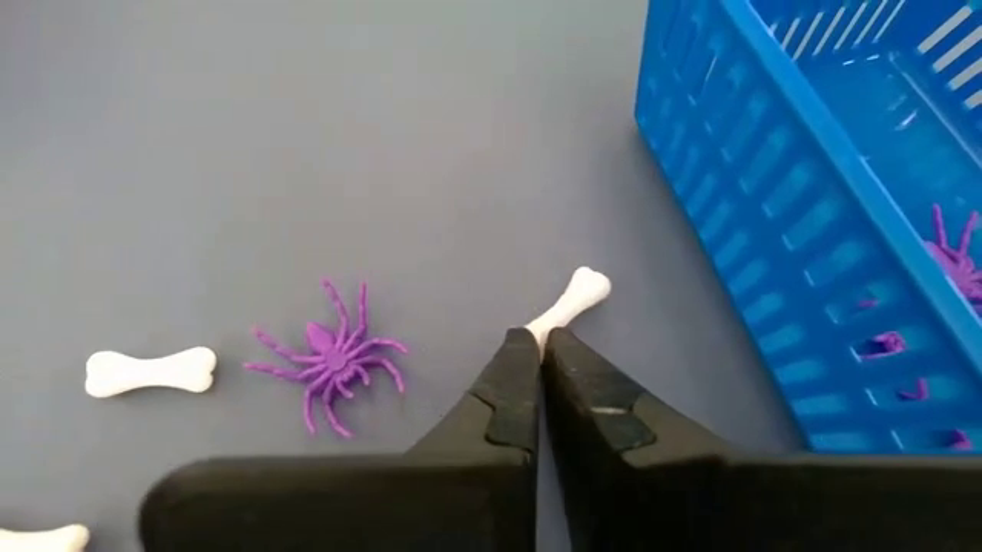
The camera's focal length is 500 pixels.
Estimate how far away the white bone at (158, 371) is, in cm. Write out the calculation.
Actual size ≈ 2.5 cm
Edges: (86, 375), (213, 369)
Apparent size = sqrt((213 - 86)^2 + (375 - 369)^2) = 127 px
Distance = focal length * actual size / apparent size = 500 * 2.5 / 127 = 9.8 cm
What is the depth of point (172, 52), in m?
0.14
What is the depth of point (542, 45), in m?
0.15
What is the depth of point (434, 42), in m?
0.15
